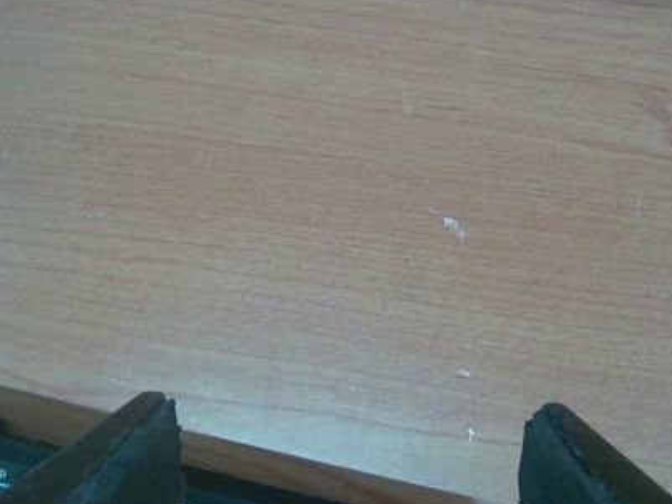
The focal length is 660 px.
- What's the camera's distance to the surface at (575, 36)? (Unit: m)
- 0.185m
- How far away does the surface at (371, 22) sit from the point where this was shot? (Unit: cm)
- 19.8cm
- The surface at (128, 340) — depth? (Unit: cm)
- 23.2cm
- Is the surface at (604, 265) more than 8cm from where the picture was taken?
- yes
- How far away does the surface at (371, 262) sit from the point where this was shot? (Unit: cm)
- 20.8cm
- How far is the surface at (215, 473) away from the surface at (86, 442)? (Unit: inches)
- 6.5in
